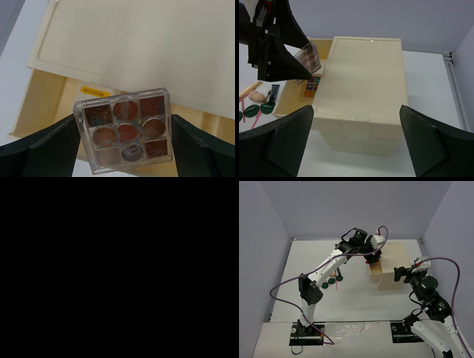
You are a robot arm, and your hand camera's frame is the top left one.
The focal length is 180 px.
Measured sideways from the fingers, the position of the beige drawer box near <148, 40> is 0.8 inches right.
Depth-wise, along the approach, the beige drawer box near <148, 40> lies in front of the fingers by 2.7 inches.
